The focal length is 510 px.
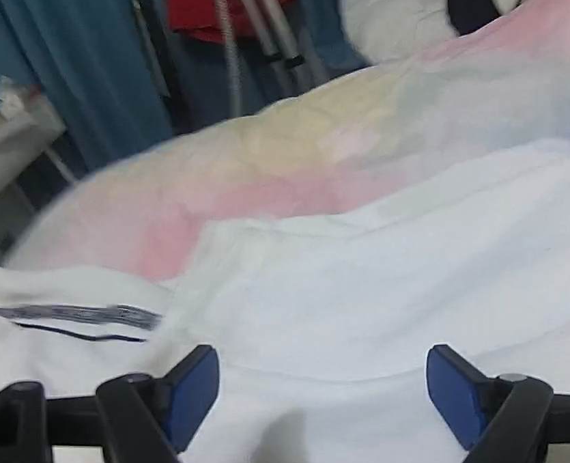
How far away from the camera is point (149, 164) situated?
642mm

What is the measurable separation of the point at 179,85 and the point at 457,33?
2.337 feet

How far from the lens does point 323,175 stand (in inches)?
18.61

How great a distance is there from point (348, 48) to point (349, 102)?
1.019 m

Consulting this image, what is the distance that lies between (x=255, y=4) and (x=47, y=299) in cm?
130.4

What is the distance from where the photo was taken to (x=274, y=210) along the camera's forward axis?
45.5 centimetres

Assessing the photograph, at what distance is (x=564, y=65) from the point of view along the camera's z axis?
0.403 metres

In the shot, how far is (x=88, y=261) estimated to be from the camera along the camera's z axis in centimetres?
51.8

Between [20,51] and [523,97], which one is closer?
[523,97]

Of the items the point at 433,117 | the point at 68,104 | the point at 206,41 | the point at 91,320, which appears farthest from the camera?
the point at 68,104

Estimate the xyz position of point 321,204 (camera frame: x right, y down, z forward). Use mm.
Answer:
(31, -23, 431)

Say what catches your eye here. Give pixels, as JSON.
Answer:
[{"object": "white garment", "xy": [451, 276]}]

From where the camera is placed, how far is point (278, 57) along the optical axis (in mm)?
1546

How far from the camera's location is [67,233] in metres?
0.597

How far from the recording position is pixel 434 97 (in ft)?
1.583

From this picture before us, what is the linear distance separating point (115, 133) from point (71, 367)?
67.86 inches

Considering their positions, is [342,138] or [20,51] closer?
[342,138]

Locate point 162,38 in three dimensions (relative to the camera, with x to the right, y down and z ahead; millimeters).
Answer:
(-322, -495, 1223)
